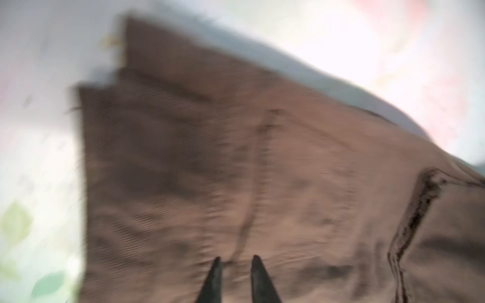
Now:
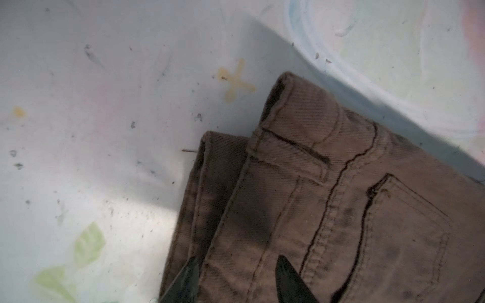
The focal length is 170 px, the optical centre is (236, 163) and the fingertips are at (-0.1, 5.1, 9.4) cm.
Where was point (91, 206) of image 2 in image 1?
[10, 183]
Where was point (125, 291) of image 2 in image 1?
[67, 260]
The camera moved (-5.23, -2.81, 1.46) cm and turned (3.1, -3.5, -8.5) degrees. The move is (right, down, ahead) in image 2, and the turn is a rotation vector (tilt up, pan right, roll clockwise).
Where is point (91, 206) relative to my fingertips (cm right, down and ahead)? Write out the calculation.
Match in image 1: (10, 183)
Lens distortion: small
With the camera's turn undone = (10, 183) rotated by (-3.1, 3.5, 8.5) degrees = (35, 160)
Disparity in x = 35 - 91 = -56 px
Pixels from centre = 35 - 236 = -201 px
Depth = (focal length * move right - pixels from centre * move ahead) / disparity = (170 * (-5.23) - (-201) * 1.46) / (-56) = (-889.1 - (-293.46)) / (-56) = -595.64 / (-56) = 10.6 cm
Right of the camera ≈ -9.1 cm
Down from the camera ≈ 2.5 cm
From the fingertips = (right, down, depth) - fingertips = (-9.1, 2.5, 10.6) - (-0.1, 5.1, 9.4) = (-9.0, -2.6, 1.2) cm
Between the fingers? no
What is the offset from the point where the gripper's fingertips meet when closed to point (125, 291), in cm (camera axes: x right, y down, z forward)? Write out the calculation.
Match in image 1: (67, 260)
Lens distortion: small
With the camera's turn undone = (67, 260) rotated by (-3.1, 3.5, 8.5) degrees = (70, 241)
Disparity in x = 70 - 125 = -55 px
Pixels from centre = 70 - 236 = -166 px
Depth = (focal length * move right - pixels from centre * move ahead) / disparity = (170 * (-5.23) - (-166) * 1.46) / (-55) = (-889.1 - (-242.36)) / (-55) = -646.74 / (-55) = 11.8 cm
Right of the camera ≈ -7.7 cm
Down from the camera ≈ 8.3 cm
From the fingertips = (right, down, depth) - fingertips = (-7.7, 8.3, 11.8) - (-0.1, 5.1, 9.4) = (-7.6, 3.2, 2.4) cm
Between the fingers? no
